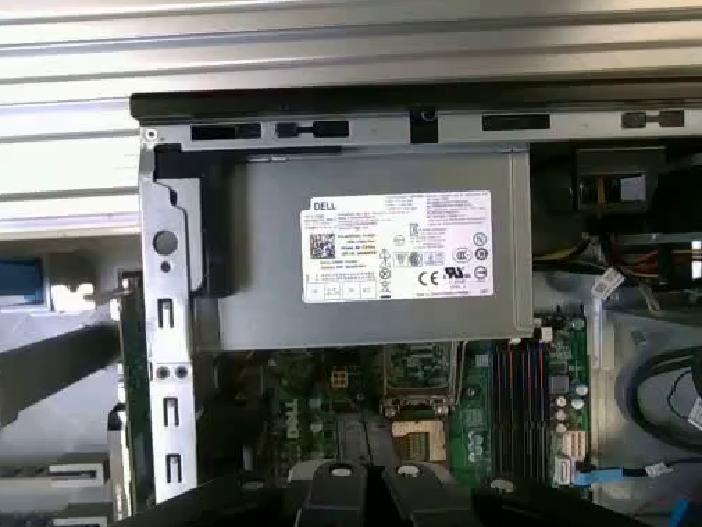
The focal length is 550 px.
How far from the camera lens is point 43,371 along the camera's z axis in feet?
0.91

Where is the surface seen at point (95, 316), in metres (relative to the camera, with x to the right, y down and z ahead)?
(-0.174, 0.036, 0.364)

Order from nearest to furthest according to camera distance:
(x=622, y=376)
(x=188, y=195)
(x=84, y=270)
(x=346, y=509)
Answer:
(x=346, y=509) → (x=188, y=195) → (x=84, y=270) → (x=622, y=376)

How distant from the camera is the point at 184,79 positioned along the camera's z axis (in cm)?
37.0

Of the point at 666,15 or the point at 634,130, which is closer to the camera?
the point at 634,130

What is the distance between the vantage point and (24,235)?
14.38 inches

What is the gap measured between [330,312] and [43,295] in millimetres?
209

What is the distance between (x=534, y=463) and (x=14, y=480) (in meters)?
0.35

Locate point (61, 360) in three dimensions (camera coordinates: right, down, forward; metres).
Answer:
(-0.166, 0.056, 0.304)

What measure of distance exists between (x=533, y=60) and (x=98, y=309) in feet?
1.12

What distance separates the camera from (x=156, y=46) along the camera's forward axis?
36.9 centimetres

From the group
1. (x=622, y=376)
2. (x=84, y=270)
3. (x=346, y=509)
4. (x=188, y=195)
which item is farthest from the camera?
(x=622, y=376)

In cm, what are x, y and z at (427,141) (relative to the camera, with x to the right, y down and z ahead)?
(2.9, -4.7, 21.6)

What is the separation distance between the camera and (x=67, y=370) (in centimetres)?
31.0

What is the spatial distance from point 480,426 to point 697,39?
0.30m

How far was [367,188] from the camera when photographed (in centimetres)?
22.5

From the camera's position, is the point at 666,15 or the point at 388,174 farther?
the point at 666,15

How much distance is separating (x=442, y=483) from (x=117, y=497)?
0.818ft

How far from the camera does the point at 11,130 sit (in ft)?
1.20

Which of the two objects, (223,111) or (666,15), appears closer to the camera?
(223,111)

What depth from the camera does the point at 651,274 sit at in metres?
0.35

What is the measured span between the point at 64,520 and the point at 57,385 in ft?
0.38

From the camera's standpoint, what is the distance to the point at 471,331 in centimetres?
22.8
